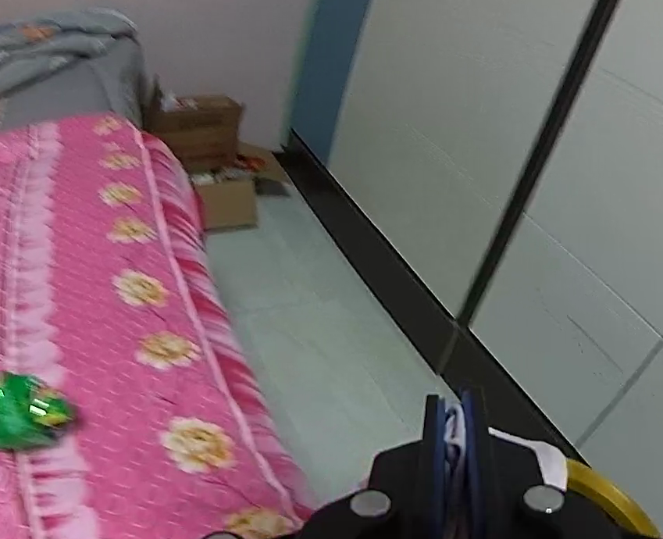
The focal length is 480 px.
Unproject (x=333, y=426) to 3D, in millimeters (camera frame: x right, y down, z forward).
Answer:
(-4, 345, 1031)

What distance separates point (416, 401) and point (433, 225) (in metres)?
0.426

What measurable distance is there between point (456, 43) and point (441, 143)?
0.771 feet

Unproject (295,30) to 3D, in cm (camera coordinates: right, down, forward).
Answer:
(-17.0, -85.7, 159.5)

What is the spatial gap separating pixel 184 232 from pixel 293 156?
132.9 cm

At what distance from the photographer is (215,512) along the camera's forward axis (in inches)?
11.10

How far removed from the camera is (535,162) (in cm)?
81.6

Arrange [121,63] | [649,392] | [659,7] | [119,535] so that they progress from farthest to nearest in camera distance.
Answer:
[121,63]
[649,392]
[659,7]
[119,535]

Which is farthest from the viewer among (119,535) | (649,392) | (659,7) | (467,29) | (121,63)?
(121,63)

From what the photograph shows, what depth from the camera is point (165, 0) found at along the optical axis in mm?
1336

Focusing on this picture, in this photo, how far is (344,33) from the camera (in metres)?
1.378

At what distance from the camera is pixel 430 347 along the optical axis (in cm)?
119.0

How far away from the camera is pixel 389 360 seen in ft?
3.991

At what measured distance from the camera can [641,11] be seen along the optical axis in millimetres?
564

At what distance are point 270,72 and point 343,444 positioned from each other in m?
1.311

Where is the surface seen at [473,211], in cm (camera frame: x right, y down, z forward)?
(29.9, -12.6, 98.6)

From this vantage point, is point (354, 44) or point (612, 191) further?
point (354, 44)

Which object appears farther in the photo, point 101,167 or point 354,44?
point 354,44

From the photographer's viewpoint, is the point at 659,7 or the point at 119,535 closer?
the point at 119,535

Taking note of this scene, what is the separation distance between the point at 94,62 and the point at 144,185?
0.741 m

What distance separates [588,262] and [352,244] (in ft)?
2.720

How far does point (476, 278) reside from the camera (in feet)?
3.307

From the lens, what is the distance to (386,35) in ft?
3.899
